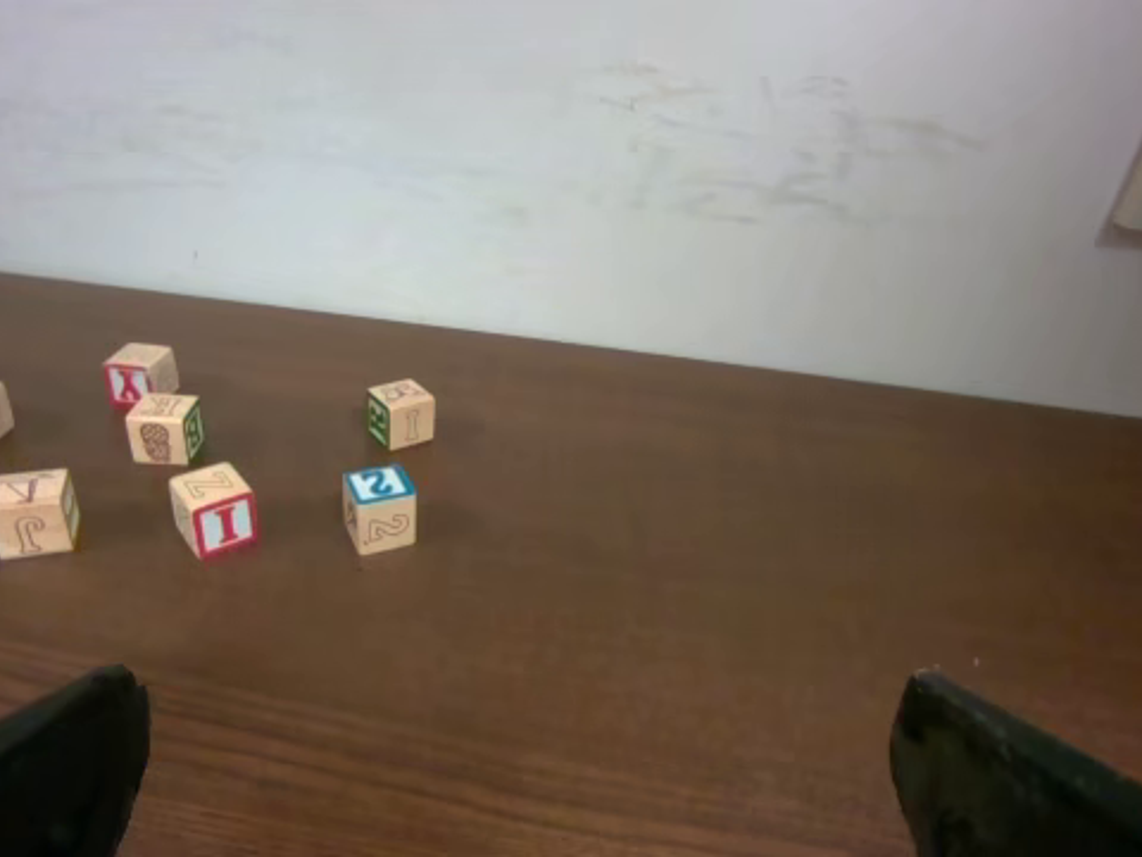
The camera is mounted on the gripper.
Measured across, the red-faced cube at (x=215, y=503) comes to 1.4 inches.
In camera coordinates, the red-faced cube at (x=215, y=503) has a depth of 14.2 inches.
